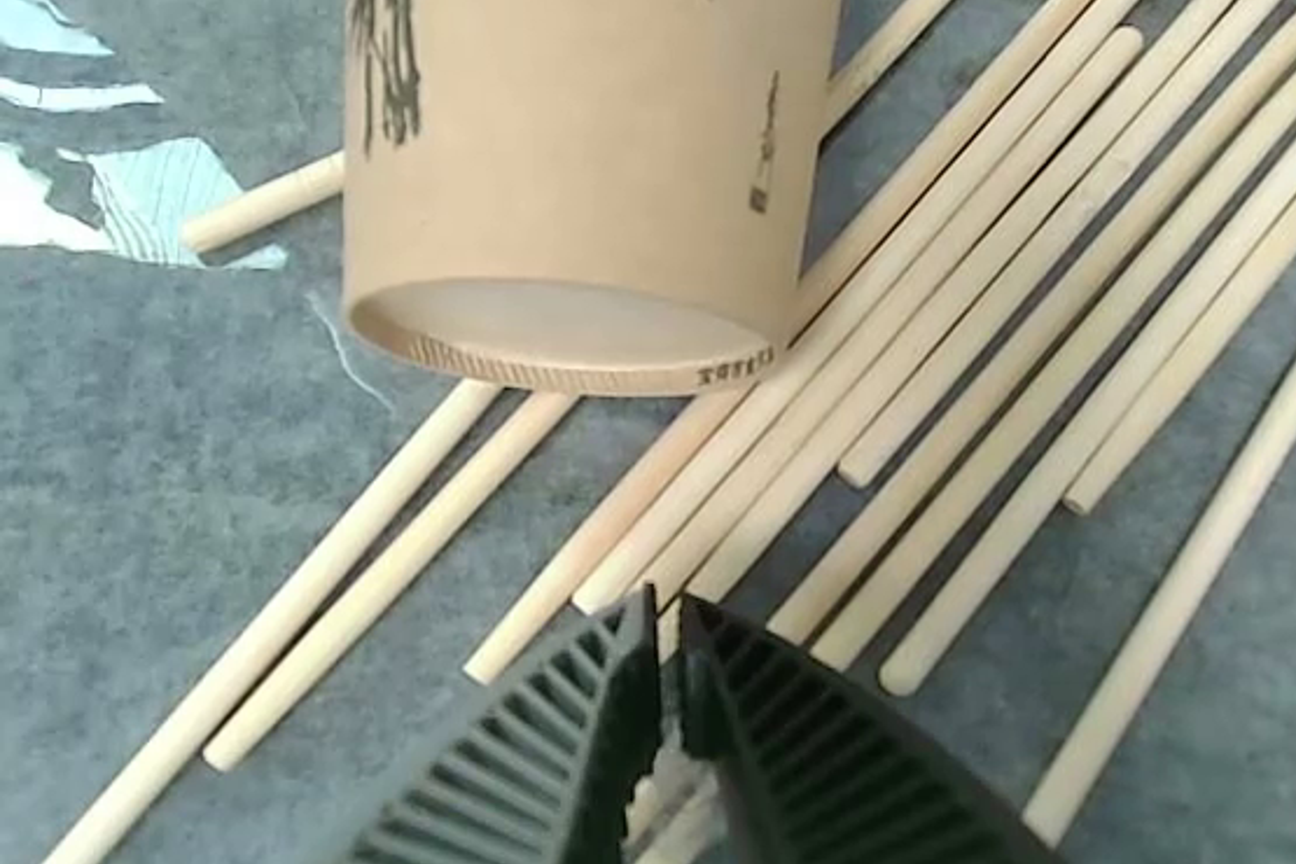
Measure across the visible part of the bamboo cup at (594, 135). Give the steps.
Real size: about 5.1 cm
Edge pixels: (345, 129), (817, 141)
Size in the image = sqrt((817 - 345)^2 + (141 - 129)^2) = 472 px
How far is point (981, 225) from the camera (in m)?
0.16
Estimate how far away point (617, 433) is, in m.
0.15
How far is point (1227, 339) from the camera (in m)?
0.15
